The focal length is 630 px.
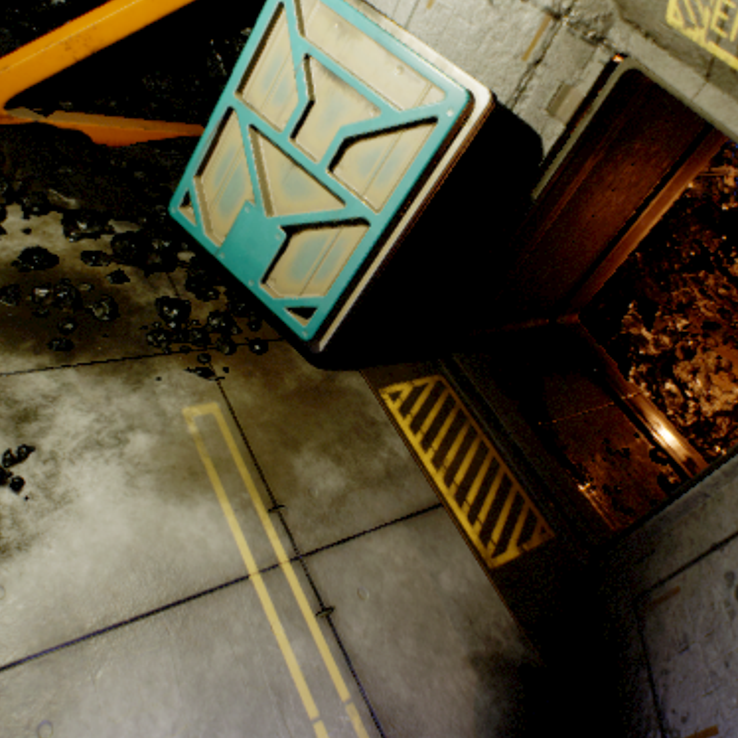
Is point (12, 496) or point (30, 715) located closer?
point (30, 715)

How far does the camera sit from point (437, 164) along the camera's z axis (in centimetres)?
364

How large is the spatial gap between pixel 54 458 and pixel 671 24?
149 inches

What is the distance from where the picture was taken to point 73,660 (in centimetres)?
273

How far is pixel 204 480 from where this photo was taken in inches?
138

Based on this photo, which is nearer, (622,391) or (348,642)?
(348,642)

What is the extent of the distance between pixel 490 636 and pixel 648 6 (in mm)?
3435

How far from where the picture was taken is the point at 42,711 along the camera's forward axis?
8.45 ft

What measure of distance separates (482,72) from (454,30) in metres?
0.29

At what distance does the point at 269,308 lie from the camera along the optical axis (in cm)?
428

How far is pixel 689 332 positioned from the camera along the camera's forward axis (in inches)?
266

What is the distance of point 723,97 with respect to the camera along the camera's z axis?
3029 mm

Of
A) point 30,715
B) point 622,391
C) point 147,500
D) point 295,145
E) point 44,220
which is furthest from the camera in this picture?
point 622,391

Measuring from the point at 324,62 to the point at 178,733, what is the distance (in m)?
3.55

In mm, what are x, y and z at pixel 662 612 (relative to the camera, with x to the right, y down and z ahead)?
(1553, 1280, 3463)

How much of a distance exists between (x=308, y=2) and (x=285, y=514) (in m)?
3.07

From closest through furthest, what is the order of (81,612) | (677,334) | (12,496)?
(81,612) → (12,496) → (677,334)

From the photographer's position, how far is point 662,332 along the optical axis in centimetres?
646

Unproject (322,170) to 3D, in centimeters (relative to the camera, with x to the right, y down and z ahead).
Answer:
(-29, -125, 388)

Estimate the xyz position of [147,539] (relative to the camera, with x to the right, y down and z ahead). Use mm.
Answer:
(-1100, 833, 3175)

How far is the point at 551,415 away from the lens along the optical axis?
500 centimetres

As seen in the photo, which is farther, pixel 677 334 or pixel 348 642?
pixel 677 334

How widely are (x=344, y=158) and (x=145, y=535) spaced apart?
8.01 ft
